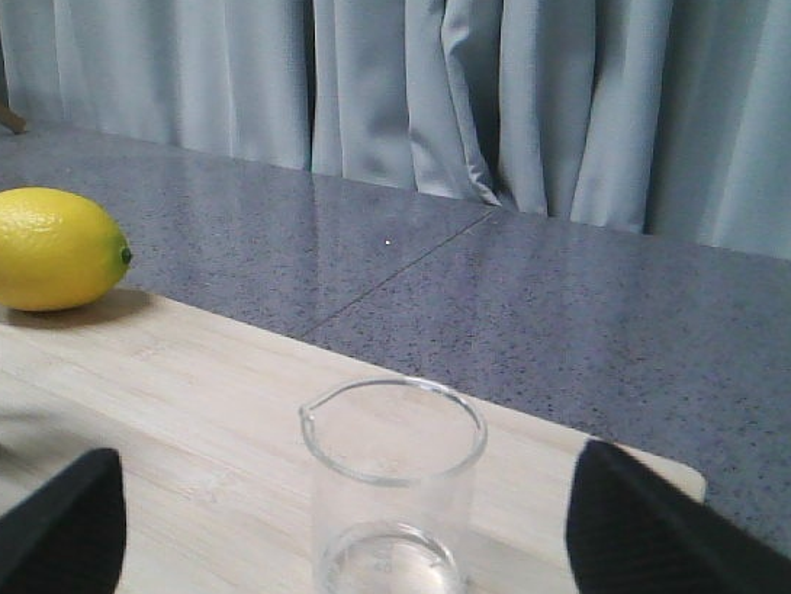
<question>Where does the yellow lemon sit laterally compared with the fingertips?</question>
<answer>left by 14.8 centimeters</answer>
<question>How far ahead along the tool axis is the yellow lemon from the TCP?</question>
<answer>approximately 23.1 centimeters</answer>
